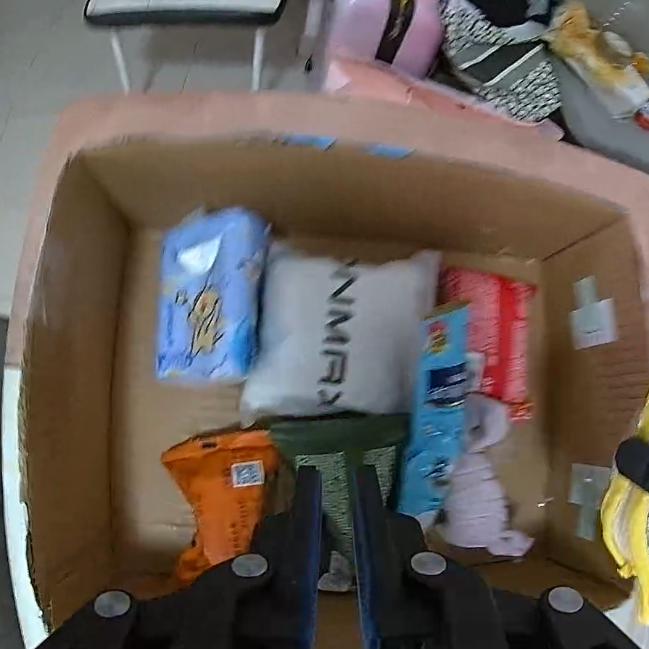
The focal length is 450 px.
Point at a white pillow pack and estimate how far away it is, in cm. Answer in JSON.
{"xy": [344, 332], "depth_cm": 24.4}
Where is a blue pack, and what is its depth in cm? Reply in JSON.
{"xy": [208, 296], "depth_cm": 24.1}
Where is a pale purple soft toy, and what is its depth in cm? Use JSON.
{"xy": [481, 485], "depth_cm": 26.2}
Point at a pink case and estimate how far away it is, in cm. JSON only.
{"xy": [387, 14], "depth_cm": 65.9}
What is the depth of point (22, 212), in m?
0.957
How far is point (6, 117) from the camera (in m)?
0.966
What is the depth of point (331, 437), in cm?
25.5
